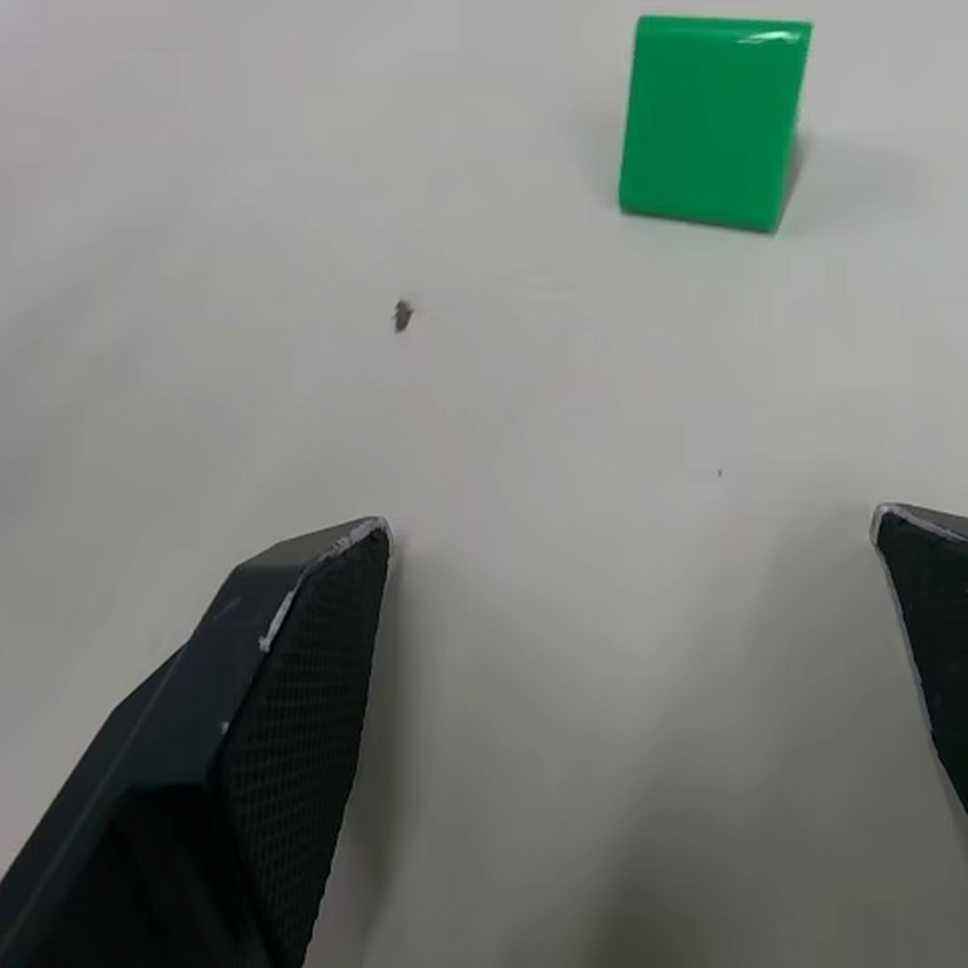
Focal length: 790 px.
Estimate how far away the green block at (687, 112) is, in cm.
13.1
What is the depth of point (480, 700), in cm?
9.5
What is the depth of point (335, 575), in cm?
7.9
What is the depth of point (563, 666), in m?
0.097
